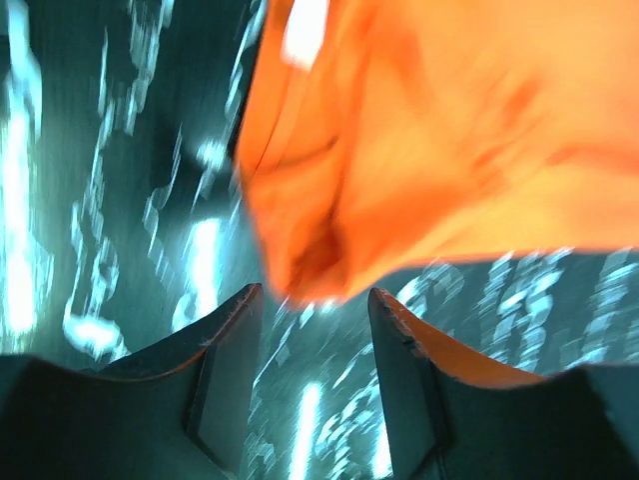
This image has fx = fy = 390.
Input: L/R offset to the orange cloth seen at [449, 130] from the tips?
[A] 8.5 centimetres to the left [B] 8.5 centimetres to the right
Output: [B]
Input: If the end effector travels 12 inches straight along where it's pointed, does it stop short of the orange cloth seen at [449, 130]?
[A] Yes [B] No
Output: [B]
